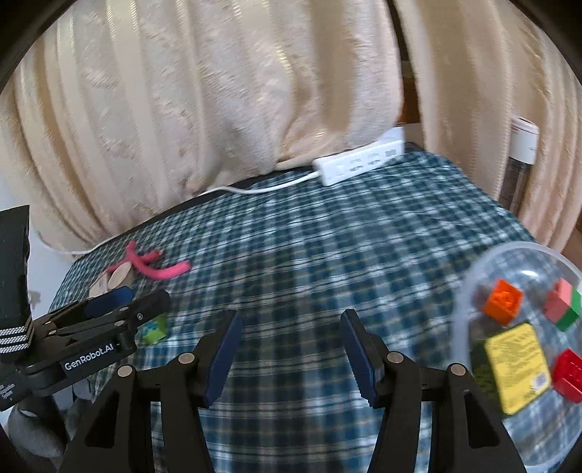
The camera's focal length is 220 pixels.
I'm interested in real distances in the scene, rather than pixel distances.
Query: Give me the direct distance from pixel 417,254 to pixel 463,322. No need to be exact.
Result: about 11 centimetres
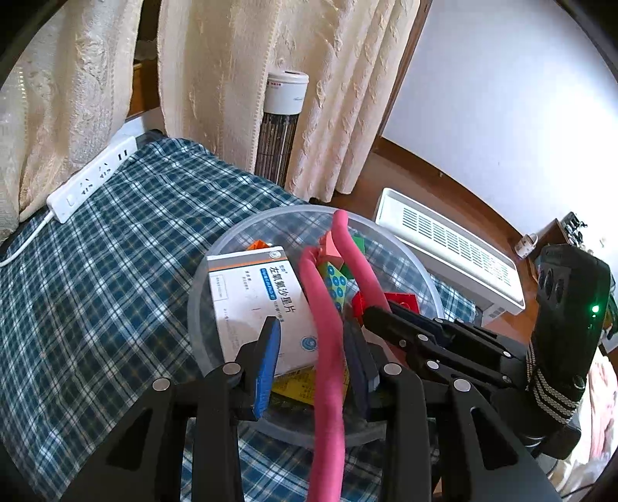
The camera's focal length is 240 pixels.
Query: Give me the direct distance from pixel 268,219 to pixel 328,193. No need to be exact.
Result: about 117 centimetres
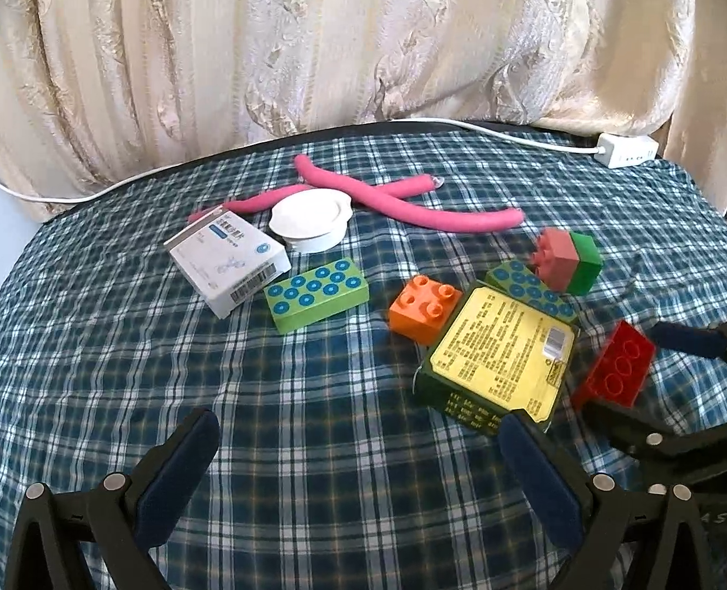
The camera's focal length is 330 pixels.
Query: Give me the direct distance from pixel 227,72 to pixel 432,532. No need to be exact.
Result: about 48 centimetres
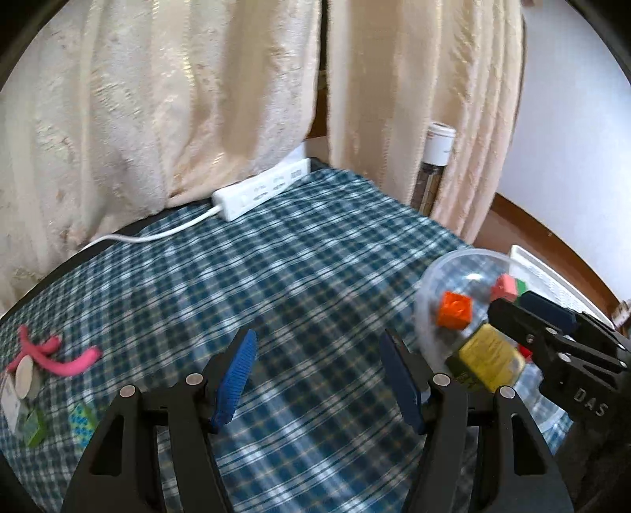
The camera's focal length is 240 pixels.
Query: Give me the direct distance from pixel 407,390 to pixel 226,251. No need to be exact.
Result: about 27 centimetres
